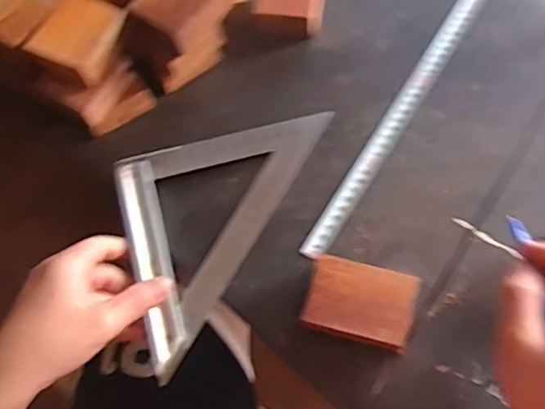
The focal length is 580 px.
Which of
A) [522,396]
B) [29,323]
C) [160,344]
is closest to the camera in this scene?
[522,396]

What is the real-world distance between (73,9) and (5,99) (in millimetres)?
1250

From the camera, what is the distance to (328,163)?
1.681 ft

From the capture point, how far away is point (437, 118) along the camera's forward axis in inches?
20.45

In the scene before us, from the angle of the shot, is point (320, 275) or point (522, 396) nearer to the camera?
point (522, 396)

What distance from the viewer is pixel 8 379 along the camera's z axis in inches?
15.54

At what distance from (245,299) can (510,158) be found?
0.847 feet

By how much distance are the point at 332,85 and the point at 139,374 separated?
34.9 centimetres

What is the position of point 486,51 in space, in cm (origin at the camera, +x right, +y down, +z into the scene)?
(20.1, -14.4, 54.1)

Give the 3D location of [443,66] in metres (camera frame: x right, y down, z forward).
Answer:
(0.160, -0.129, 0.541)

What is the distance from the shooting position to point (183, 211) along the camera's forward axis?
0.508m

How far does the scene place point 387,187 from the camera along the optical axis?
498 mm

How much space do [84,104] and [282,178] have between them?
0.177 m

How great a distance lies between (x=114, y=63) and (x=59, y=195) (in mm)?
1102

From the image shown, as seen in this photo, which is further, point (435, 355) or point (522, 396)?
point (435, 355)

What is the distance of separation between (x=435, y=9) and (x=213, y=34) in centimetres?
22.5

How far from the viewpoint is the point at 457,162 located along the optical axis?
0.504 meters

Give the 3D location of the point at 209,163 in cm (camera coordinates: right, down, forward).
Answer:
(-5.5, -3.6, 51.6)

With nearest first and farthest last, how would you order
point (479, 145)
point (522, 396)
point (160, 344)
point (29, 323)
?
point (522, 396), point (29, 323), point (160, 344), point (479, 145)

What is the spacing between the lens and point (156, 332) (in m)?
0.459

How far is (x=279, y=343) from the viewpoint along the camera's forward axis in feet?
1.502

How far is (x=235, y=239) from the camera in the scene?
495 millimetres

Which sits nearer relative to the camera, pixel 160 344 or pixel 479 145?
pixel 160 344
